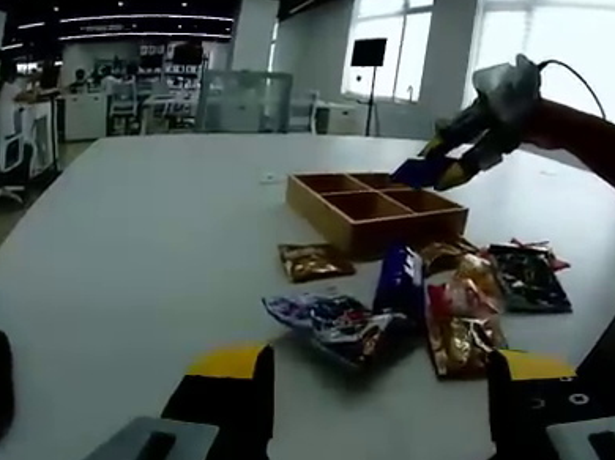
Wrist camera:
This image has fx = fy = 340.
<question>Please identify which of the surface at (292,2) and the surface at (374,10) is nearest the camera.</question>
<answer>the surface at (374,10)</answer>
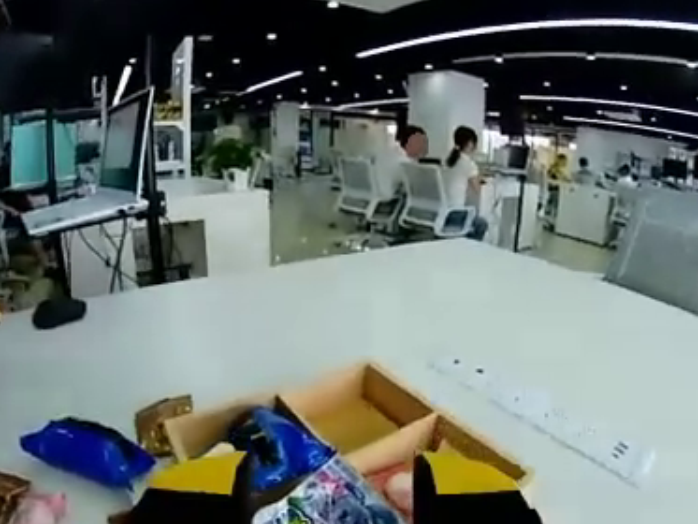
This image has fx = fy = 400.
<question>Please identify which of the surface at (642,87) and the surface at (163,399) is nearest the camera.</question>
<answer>the surface at (163,399)</answer>
